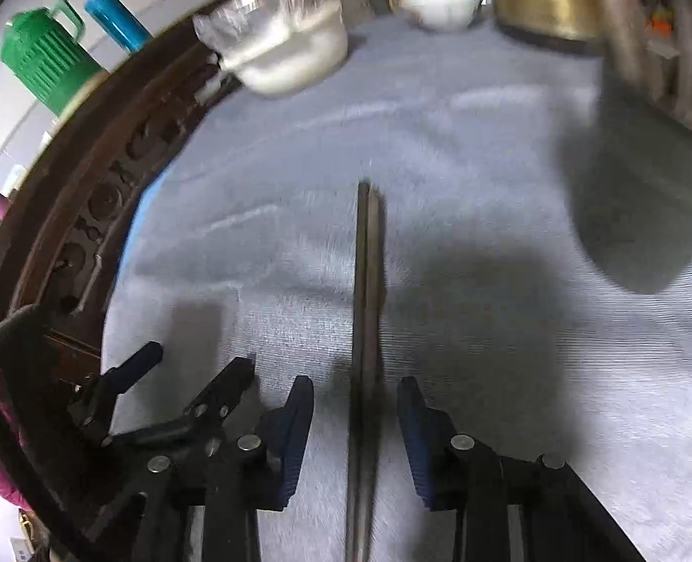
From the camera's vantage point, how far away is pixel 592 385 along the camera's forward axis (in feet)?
0.320

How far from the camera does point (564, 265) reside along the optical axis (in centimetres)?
12.6

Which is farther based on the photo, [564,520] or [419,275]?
[419,275]

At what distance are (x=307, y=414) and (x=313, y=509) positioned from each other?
70 mm

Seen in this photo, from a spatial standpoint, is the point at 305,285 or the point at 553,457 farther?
the point at 305,285

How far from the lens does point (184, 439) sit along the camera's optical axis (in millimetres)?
118

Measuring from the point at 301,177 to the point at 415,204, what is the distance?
4.10 inches

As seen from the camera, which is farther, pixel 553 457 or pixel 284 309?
pixel 284 309

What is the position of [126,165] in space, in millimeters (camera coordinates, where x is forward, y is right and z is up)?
(370, -343, 188)

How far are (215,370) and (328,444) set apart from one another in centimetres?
9.5

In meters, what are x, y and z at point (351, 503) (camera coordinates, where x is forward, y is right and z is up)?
(0.118, 0.002, -0.104)

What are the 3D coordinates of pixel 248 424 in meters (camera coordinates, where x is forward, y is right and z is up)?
(0.159, -0.058, -0.083)

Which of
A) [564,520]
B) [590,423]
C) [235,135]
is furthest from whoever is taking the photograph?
[235,135]

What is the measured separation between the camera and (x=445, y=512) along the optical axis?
3.96 inches

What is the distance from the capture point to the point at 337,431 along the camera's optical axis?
0.138 m

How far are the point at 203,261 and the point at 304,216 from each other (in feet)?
0.333

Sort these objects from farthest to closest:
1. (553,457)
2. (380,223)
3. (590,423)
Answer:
1. (380,223)
2. (590,423)
3. (553,457)

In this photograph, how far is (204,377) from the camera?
188 millimetres

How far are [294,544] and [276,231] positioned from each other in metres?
0.204

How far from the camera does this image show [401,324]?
14.9 cm

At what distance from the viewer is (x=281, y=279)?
19.6 centimetres

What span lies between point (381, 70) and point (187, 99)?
36.2 cm

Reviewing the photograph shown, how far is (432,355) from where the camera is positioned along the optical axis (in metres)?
0.136
